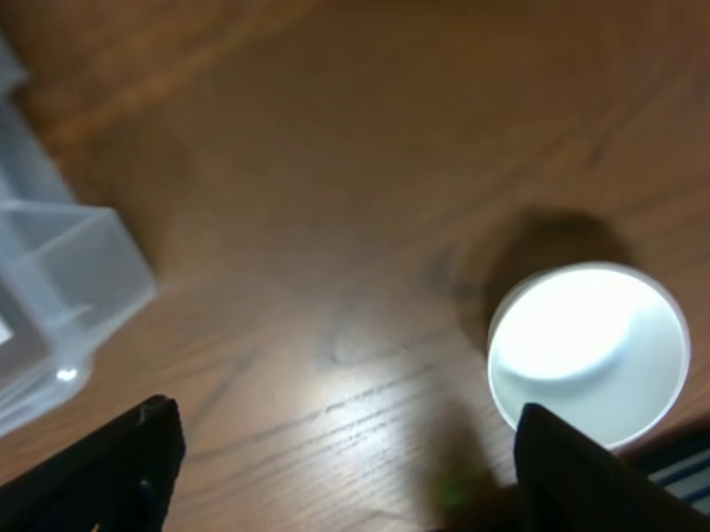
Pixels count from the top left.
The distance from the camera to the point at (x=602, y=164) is 32 centimeters.
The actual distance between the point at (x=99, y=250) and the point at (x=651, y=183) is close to 38 centimeters.
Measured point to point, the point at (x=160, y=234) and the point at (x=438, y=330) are 21 centimeters apart.
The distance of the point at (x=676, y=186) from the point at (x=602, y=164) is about 5 centimeters.
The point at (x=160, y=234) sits 33 centimeters from the camera.
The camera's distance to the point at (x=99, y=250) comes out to 33 centimeters.
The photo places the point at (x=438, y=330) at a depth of 34 centimeters.
